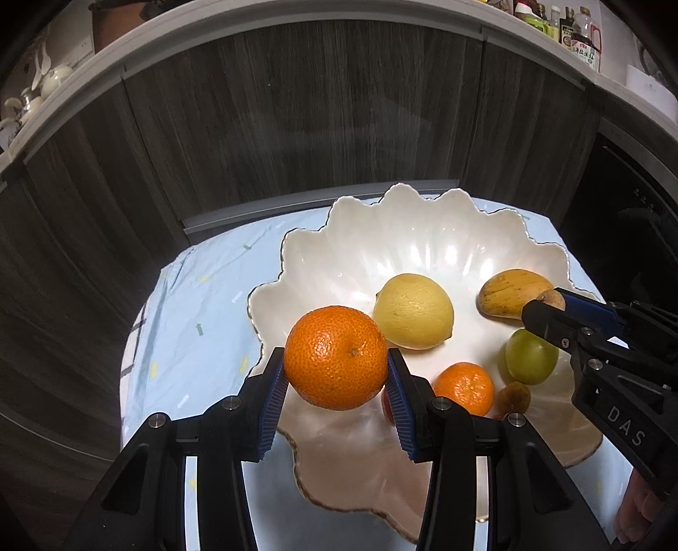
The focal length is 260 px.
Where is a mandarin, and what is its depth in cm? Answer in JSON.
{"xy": [335, 360], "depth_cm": 9.6}
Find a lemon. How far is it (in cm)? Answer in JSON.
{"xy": [413, 313], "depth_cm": 17.0}
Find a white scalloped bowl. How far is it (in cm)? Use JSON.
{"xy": [351, 463], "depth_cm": 13.3}
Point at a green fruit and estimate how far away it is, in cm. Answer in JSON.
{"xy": [530, 356], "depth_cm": 14.9}
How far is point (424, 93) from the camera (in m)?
0.33
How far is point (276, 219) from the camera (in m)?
0.33
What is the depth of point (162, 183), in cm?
36.6
